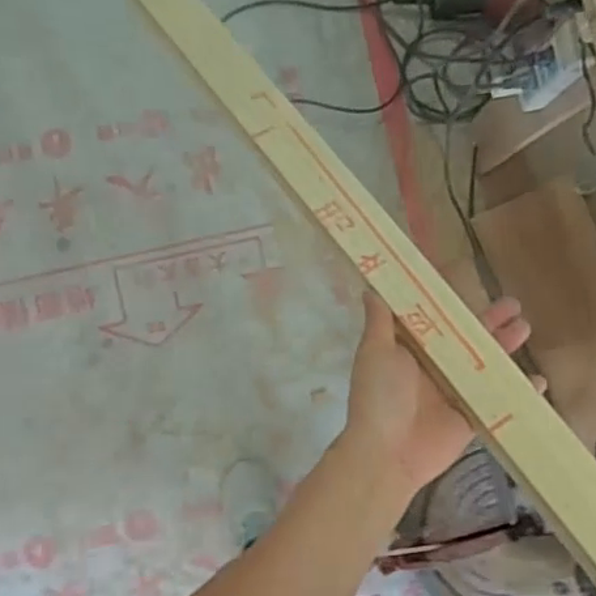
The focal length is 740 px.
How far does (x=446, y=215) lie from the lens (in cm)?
130.5

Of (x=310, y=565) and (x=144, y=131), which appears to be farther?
(x=144, y=131)

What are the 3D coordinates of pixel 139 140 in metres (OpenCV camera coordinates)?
(-0.283, -0.283, 1.367)

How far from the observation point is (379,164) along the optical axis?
1.35 metres

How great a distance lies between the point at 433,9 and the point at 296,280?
1.822 ft

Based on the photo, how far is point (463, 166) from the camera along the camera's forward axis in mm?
1325

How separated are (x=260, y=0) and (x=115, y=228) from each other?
48.8cm

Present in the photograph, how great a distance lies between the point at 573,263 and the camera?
4.210 feet

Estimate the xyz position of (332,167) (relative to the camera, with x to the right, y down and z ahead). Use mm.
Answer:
(29, -101, 581)

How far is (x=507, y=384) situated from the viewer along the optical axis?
1.641ft

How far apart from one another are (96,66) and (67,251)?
1.131ft

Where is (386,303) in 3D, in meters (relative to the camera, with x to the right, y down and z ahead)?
(0.064, 0.005, 0.522)

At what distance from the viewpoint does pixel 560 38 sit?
2.859 feet

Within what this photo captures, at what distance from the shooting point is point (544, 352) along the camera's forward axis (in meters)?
1.34

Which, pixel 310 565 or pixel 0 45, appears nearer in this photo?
pixel 310 565

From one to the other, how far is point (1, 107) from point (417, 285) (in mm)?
1101

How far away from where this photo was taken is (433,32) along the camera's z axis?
1.36 meters

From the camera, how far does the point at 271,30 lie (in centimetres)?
135.9

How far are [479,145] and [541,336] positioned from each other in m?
0.37

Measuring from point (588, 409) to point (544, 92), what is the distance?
1.953 ft
